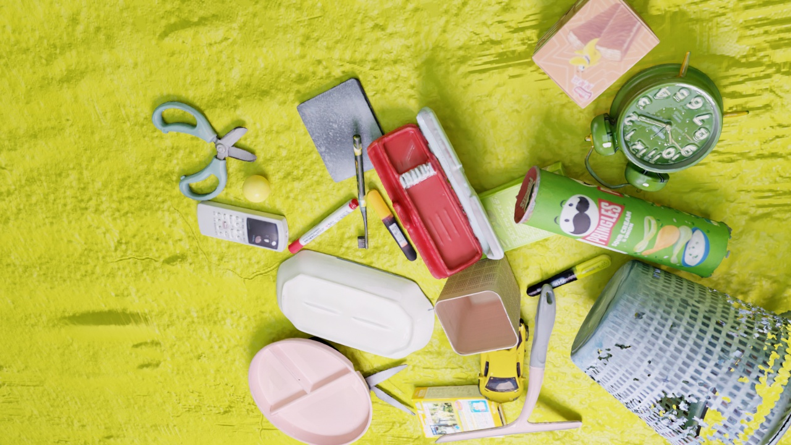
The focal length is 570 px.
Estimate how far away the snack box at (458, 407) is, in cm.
92.3
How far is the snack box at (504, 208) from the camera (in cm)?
73.9
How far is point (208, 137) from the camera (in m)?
0.84
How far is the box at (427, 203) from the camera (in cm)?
69.6
